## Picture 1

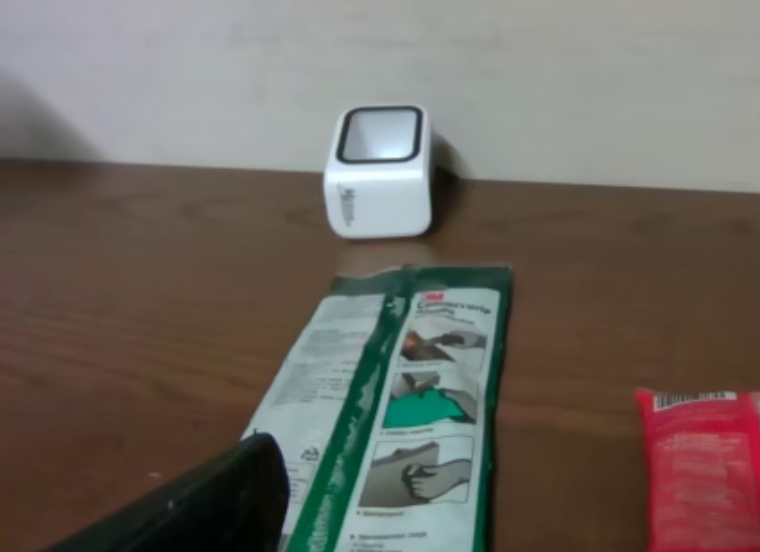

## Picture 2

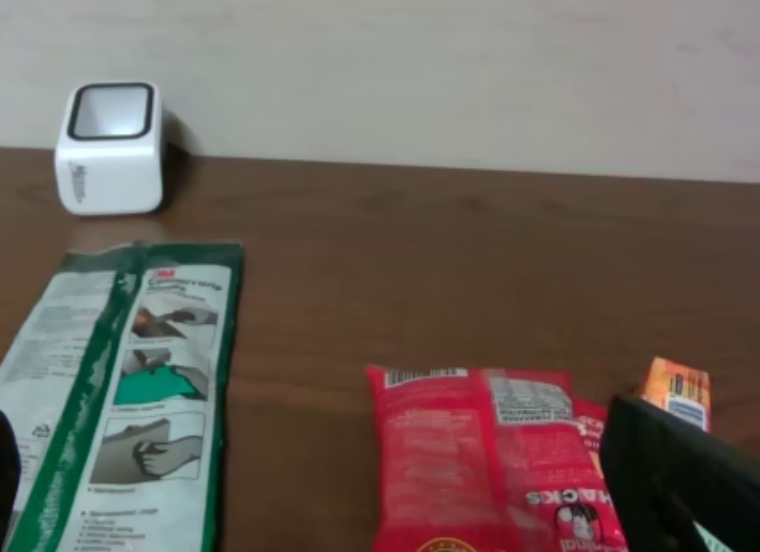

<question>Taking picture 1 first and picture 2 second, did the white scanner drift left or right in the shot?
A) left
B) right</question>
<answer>A</answer>
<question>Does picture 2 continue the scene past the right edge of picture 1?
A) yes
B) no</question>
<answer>A</answer>
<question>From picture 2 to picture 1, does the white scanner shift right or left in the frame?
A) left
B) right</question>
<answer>B</answer>
